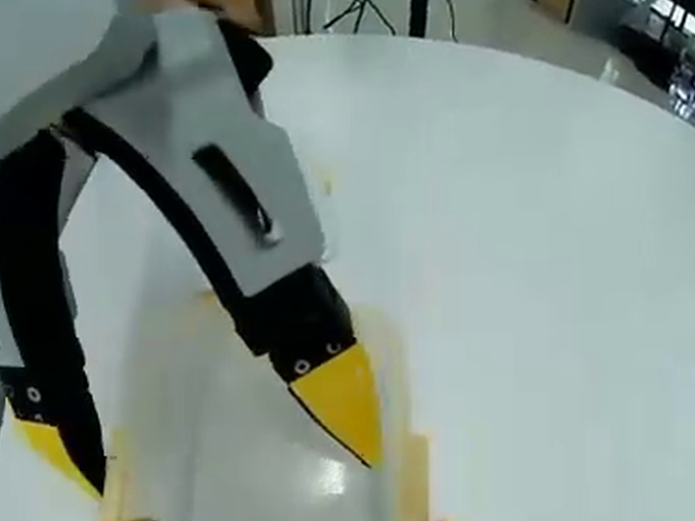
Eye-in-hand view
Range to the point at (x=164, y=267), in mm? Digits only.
256
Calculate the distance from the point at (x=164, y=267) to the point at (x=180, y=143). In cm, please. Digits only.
20.9
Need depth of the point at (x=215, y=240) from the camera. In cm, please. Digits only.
8.0
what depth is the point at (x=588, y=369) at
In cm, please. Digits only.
22.3
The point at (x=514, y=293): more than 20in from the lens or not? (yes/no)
No
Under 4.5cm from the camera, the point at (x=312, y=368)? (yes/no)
No
